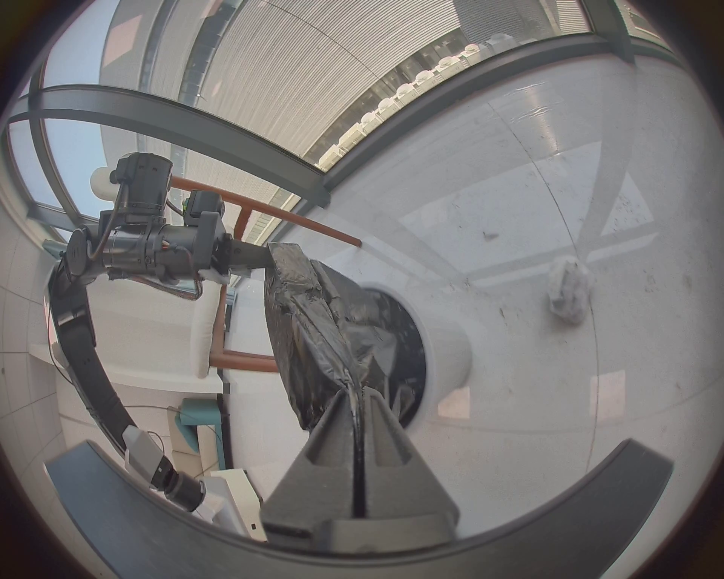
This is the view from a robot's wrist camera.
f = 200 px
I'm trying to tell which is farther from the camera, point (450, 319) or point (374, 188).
Point (374, 188)

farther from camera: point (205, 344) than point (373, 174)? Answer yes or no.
No

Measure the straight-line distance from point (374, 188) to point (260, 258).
22.6 inches

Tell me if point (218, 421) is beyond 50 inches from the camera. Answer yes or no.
Yes

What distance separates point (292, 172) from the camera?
28.2 inches

